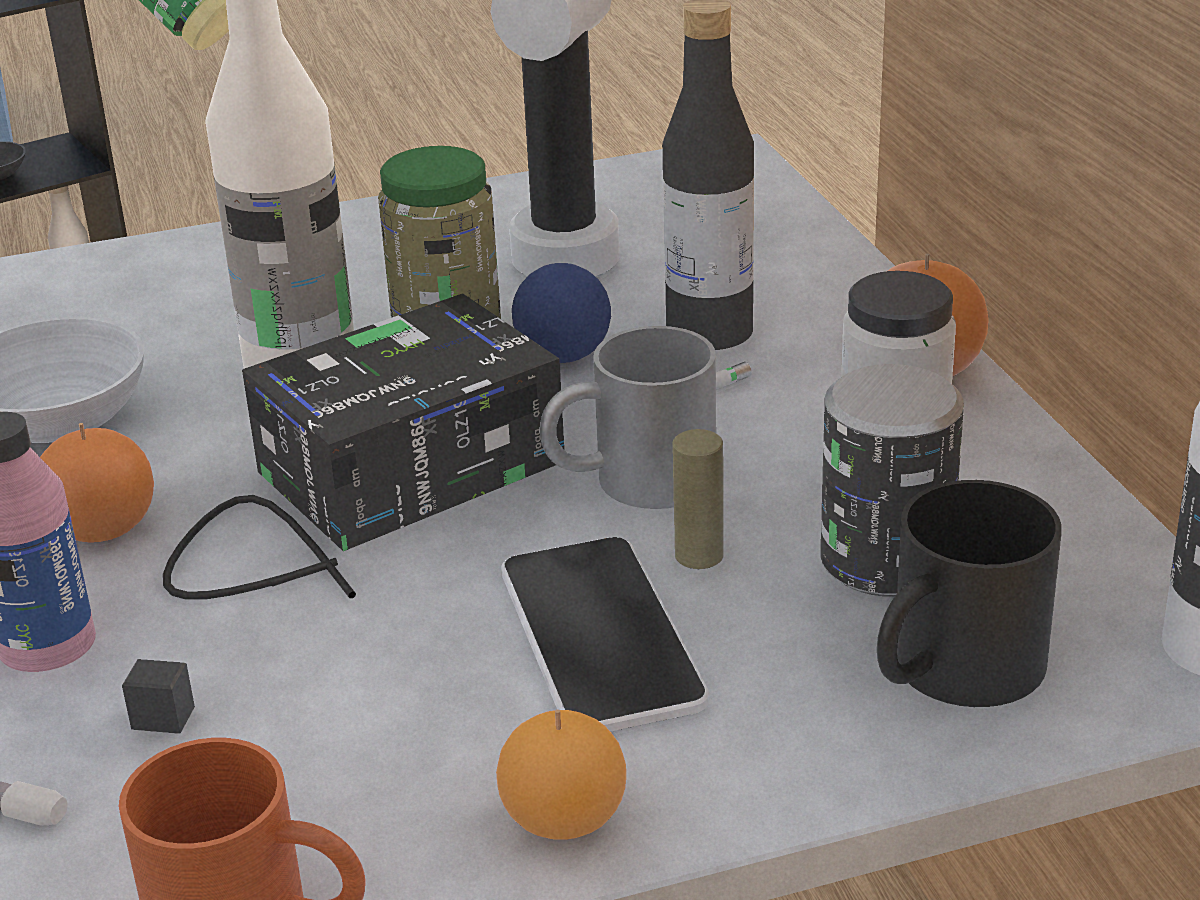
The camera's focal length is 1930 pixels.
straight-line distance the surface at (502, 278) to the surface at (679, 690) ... 50.4 cm
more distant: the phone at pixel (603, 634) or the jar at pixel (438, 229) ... the jar
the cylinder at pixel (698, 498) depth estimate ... 106.8 cm
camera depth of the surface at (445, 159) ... 126.3 cm
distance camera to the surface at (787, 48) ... 396.2 cm
